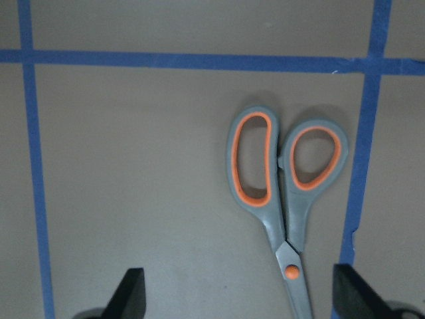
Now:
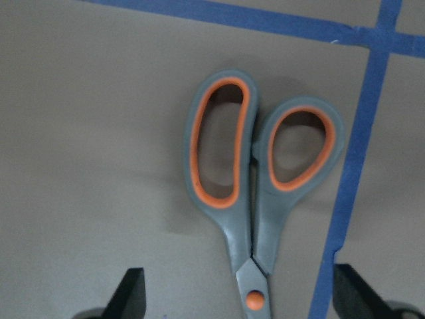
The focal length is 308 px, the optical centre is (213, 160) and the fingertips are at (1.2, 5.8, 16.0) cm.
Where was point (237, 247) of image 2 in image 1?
[274, 234]
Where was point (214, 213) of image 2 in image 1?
[254, 210]
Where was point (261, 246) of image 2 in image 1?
[293, 232]
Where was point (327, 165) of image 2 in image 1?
[336, 168]
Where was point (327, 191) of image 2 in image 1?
[341, 186]
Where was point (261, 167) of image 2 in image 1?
[286, 174]
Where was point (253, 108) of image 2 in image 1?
[275, 133]
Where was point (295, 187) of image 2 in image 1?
[313, 187]
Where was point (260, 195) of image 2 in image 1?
[288, 194]
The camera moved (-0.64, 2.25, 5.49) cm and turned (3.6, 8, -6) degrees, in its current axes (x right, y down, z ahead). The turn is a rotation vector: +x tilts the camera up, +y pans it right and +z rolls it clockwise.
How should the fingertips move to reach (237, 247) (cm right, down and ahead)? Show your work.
Match in image 1: (274, 234)
Lens distortion: small
Corrected for the turn = (274, 234) rotated by (-3.6, -8, 6) degrees = (222, 257)
Disparity in x = 222 - 237 = -15 px
Pixels from centre = 222 - 213 = 9 px
Depth = (focal length * move right - pixels from centre * move ahead) / disparity = (308 * (-0.64) - 9 * 5.49) / (-15) = (-197.12 - 49.41) / (-15) = -246.53 / (-15) = 16.4 cm
Right of the camera = (x - centre x) * depth / focal length = (237 - 213) * 16.4 / 308 = 1.3 cm
Down from the camera = (y - centre y) * depth / focal length = (247 - 160) * 16.4 / 308 = 4.6 cm
From the fingertips = (right, down, depth) - fingertips = (1.3, 4.6, 16.4) - (1.2, 5.8, 16.0) = (0.1, -1.2, 0.4) cm
Between the fingers? maybe
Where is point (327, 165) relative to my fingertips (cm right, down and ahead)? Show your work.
Match in image 1: (336, 168)
Lens distortion: small
Corrected for the turn = (336, 168) rotated by (-3.6, -8, 6) degrees = (287, 197)
Disparity in x = 287 - 327 = -40 px
Pixels from centre = 287 - 213 = 74 px
Depth = (focal length * move right - pixels from centre * move ahead) / disparity = (308 * (-0.64) - 74 * 5.49) / (-40) = (-197.12 - 406.26) / (-40) = -603.38 / (-40) = 15.1 cm
Right of the camera = (x - centre x) * depth / focal length = (327 - 213) * 15.1 / 308 = 5.6 cm
Down from the camera = (y - centre y) * depth / focal length = (165 - 160) * 15.1 / 308 = 0.2 cm
From the fingertips = (right, down, depth) - fingertips = (5.6, 0.2, 15.1) - (1.2, 5.8, 16.0) = (4.4, -5.6, -0.9) cm
Between the fingers? no
